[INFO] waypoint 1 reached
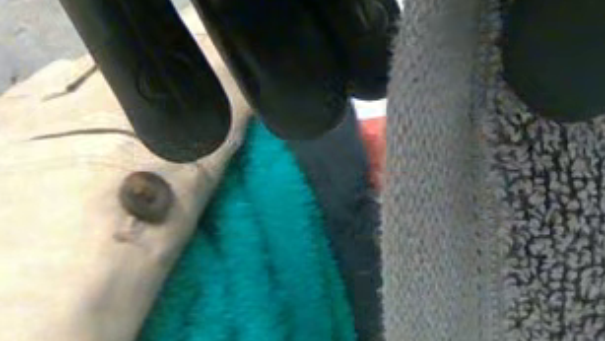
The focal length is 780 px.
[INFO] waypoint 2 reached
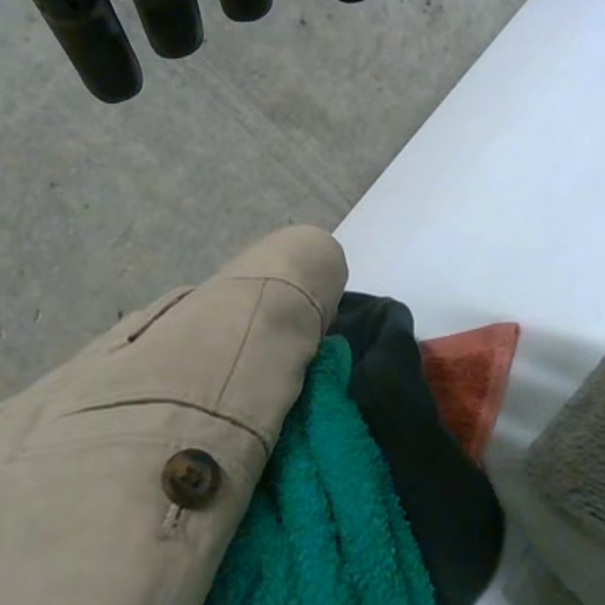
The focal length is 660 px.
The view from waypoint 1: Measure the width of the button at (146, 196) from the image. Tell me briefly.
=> Somewhere near 1.5 centimetres.
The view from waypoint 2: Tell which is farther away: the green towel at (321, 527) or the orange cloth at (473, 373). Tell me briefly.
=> It would be the orange cloth.
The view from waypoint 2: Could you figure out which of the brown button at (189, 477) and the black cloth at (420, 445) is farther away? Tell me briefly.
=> The farther one is the black cloth.
